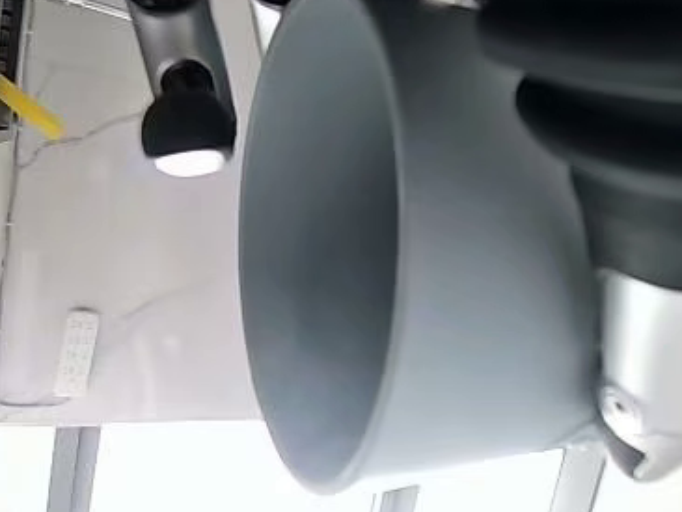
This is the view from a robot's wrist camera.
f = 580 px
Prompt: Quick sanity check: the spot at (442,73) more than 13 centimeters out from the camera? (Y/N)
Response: N

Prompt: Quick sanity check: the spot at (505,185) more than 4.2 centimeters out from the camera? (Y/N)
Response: Y

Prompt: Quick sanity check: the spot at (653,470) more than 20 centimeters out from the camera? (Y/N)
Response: N

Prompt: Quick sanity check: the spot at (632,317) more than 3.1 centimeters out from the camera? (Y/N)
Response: Y

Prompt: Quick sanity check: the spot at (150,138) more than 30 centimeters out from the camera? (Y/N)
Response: N

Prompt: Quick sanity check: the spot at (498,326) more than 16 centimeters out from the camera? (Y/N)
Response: N

